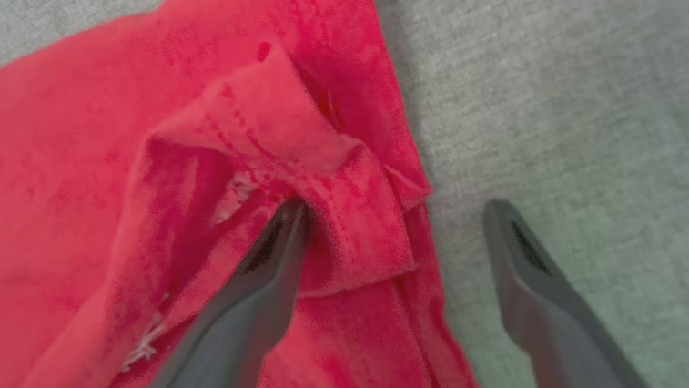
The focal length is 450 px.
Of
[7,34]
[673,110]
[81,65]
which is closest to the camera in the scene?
[673,110]

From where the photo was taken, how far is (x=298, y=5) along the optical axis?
0.330 feet

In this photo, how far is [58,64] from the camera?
0.419ft

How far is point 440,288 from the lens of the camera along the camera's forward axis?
0.336ft

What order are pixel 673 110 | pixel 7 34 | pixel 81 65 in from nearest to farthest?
pixel 673 110, pixel 81 65, pixel 7 34

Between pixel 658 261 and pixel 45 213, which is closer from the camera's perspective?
pixel 658 261

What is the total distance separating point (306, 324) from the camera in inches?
4.33

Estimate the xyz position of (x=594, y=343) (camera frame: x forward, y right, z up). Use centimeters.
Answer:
(6.6, 3.9, -2.3)

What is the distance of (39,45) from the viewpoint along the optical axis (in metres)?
0.14

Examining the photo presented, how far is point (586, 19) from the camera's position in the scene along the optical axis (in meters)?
0.09

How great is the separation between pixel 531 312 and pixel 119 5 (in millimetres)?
134

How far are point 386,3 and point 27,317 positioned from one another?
13.9 centimetres

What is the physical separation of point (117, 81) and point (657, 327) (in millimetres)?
143

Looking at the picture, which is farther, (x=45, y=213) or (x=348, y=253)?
(x=45, y=213)

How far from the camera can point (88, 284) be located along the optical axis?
0.444 ft

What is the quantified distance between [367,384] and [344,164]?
52 millimetres

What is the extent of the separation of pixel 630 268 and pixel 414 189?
0.05m

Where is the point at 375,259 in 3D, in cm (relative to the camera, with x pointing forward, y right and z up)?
(9.9, 0.7, -1.4)

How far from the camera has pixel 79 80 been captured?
12.6 cm

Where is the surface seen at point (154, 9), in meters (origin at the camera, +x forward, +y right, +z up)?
(0.126, -0.052, 0.051)

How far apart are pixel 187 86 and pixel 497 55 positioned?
76 millimetres

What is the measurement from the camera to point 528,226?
9.6 cm

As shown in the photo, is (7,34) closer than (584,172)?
No
